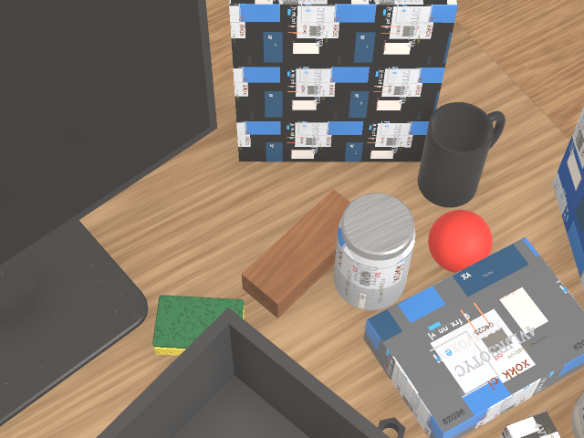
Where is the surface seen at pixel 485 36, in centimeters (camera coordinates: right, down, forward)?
(41.9, -39.3, 218.6)

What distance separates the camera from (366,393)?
1.01 meters

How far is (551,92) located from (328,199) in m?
1.16

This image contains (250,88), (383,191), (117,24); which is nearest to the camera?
(117,24)

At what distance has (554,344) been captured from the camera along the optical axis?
3.238ft

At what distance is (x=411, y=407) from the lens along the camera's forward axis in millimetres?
990

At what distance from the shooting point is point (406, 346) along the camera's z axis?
3.231 ft

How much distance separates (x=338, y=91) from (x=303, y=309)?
230 mm

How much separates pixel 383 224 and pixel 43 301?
0.36m

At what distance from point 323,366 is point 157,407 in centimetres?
19.8

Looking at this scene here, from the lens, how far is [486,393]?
3.148ft

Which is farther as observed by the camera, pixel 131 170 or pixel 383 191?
pixel 383 191

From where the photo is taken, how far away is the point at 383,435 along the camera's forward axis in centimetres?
86.1

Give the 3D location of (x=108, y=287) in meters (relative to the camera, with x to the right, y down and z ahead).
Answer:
(-0.192, 0.072, 1.057)

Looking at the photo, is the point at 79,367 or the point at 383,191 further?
the point at 383,191

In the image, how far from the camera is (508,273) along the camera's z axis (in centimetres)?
102.8

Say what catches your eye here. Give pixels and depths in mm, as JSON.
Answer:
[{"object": "block", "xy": [297, 257], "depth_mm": 1052}, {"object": "jar", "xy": [373, 251], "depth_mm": 958}]

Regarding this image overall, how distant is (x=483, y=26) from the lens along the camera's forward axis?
220.3 cm
